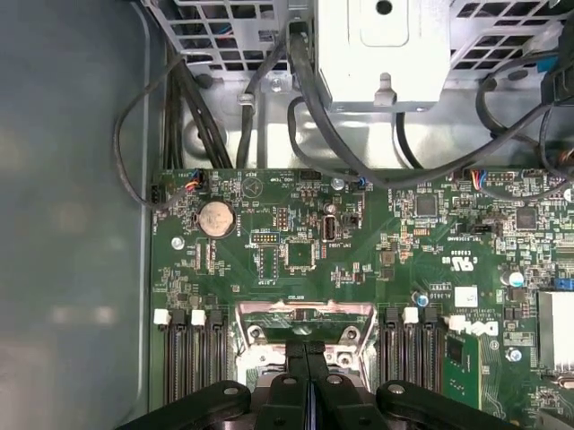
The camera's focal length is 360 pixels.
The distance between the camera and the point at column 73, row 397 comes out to 14.1 cm.
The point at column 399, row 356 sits 20.1 cm from the camera.
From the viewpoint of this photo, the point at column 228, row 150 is 22.9 cm away.
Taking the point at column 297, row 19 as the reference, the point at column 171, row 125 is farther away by 6.9 cm.
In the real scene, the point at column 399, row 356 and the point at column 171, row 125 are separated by 19.7 cm, point to point.
